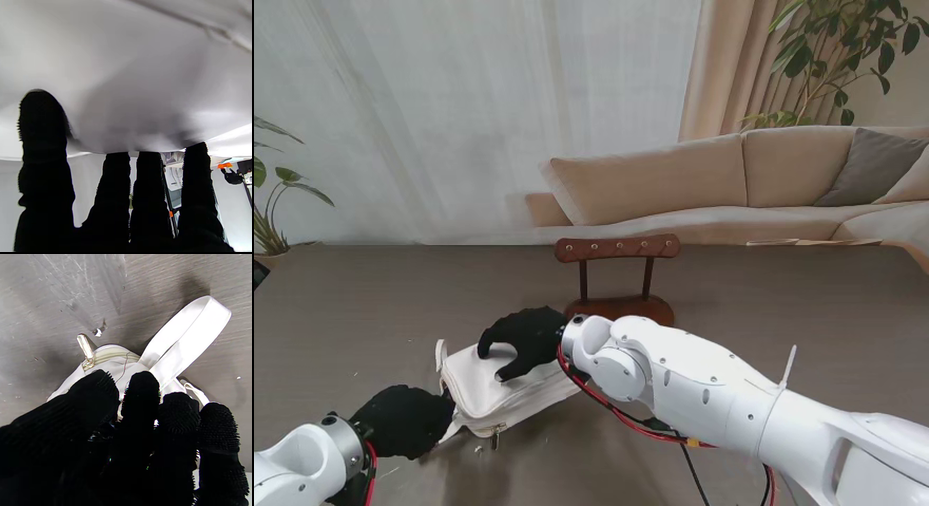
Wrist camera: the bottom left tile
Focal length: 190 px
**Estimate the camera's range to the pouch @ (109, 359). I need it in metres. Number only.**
0.226

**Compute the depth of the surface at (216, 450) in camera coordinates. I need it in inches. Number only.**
4.0

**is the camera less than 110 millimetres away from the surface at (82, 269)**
no

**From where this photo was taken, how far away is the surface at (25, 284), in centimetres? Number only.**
17.7

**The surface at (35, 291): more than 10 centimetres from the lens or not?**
yes

